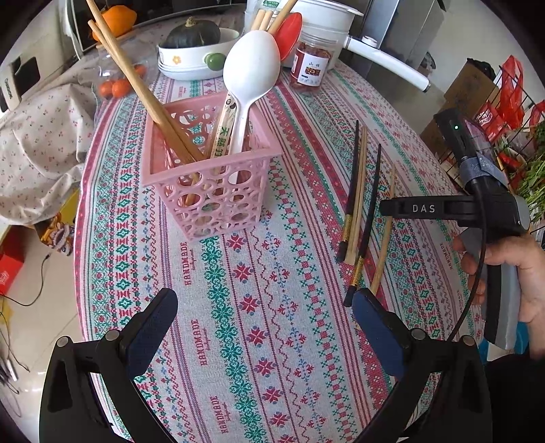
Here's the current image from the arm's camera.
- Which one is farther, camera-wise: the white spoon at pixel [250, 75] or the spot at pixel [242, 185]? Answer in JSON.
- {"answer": "spot at pixel [242, 185]"}
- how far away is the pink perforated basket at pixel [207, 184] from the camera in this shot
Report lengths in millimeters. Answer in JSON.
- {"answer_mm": 123}
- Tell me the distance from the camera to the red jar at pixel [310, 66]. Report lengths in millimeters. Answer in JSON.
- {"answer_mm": 246}
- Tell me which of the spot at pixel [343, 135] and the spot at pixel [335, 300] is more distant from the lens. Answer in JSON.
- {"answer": "spot at pixel [343, 135]"}
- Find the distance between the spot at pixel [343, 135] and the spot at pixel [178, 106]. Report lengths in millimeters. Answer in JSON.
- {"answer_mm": 238}
